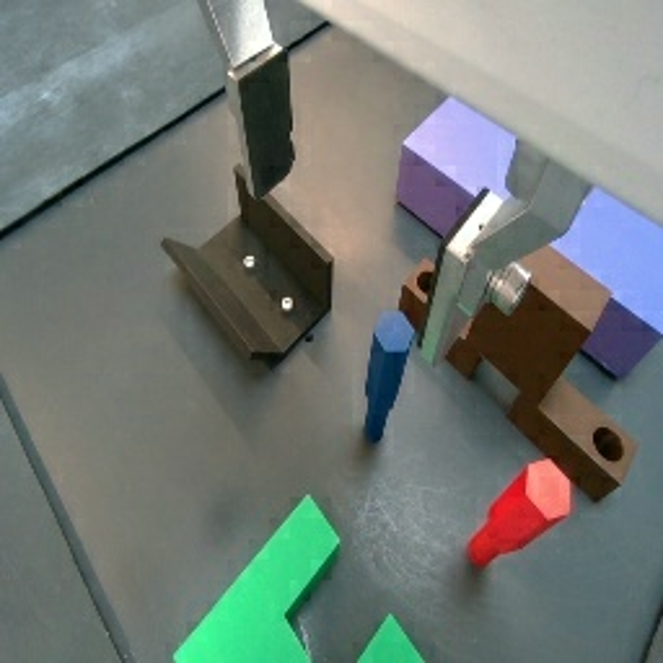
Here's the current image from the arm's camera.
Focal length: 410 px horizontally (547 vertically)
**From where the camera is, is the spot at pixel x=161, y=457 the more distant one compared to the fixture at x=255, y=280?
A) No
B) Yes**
A

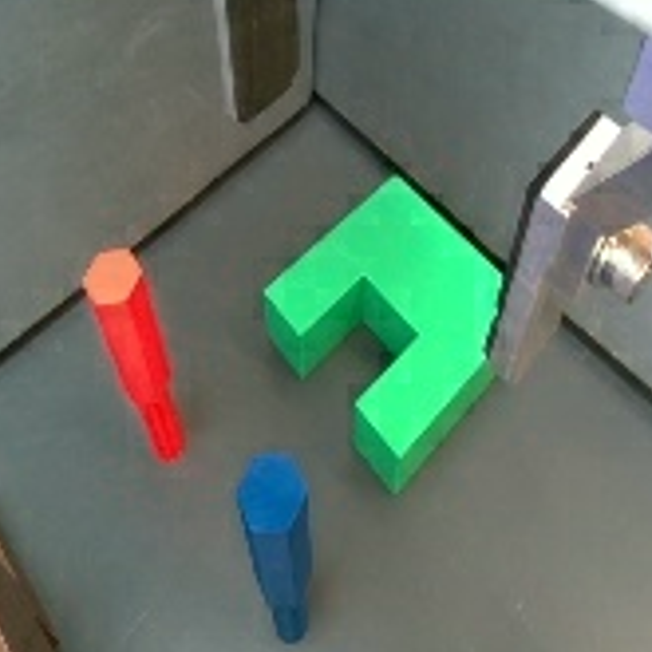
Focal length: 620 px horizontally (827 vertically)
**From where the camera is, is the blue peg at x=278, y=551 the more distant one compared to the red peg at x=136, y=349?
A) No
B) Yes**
A

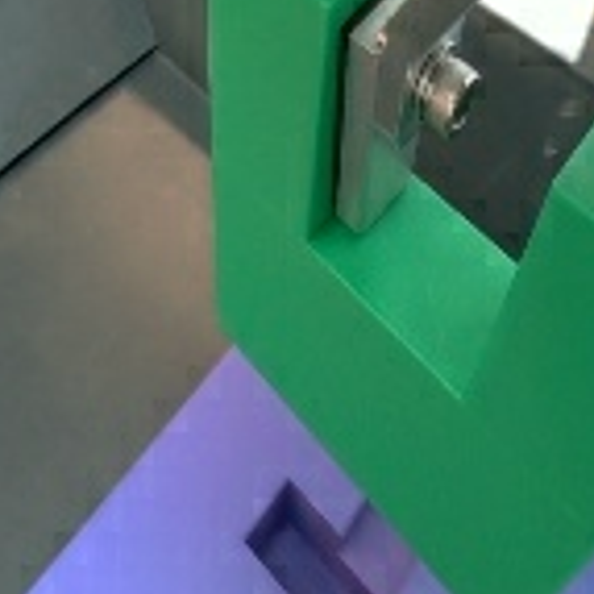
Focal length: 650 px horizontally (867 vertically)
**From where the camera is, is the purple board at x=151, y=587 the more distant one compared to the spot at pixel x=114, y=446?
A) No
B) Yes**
A

